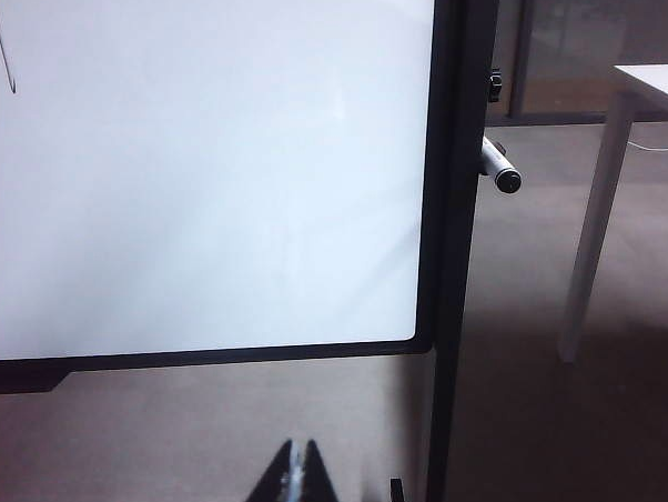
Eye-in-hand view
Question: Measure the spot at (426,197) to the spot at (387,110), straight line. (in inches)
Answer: ~2.9 in

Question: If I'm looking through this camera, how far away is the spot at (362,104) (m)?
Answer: ~0.346 m

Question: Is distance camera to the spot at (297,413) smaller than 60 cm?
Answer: no

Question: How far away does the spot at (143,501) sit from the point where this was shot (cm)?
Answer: ~110.0 cm

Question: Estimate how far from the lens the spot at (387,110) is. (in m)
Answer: ~0.349 m

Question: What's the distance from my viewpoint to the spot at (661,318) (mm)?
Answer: ~1459 mm

